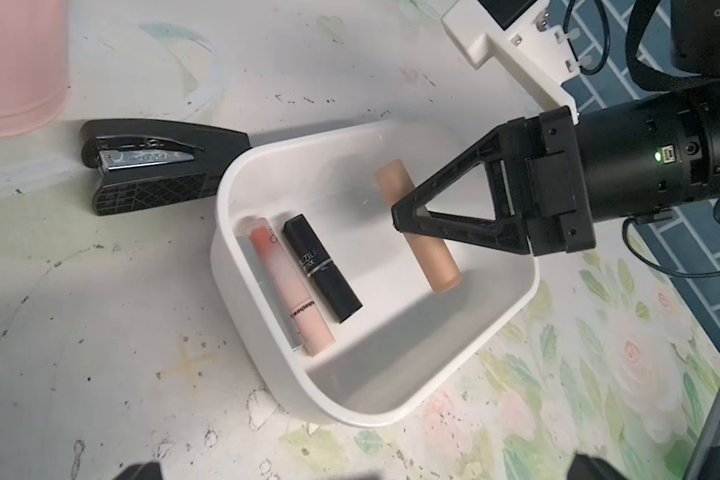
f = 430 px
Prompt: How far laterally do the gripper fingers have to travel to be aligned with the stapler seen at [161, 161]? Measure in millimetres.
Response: left: 126 millimetres

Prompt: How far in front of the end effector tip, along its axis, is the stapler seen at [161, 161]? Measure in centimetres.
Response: 19.3 centimetres

